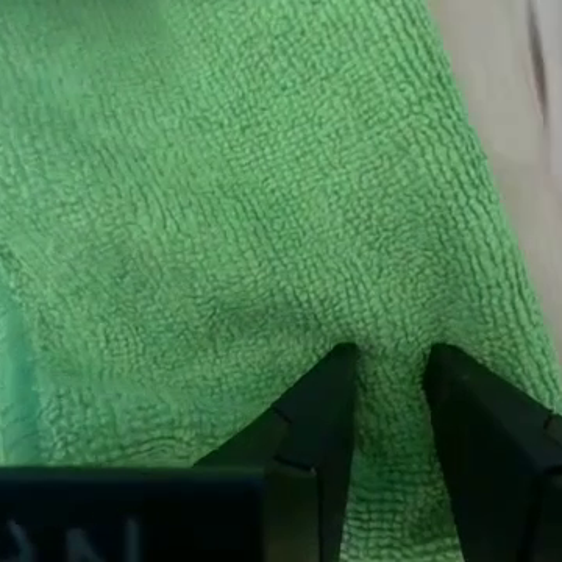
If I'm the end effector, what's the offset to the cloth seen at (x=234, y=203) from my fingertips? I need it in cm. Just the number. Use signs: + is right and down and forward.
[-3.4, -3.5, +1.1]
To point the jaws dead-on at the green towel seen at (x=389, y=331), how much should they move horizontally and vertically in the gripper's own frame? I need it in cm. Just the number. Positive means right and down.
[-0.1, -1.0]
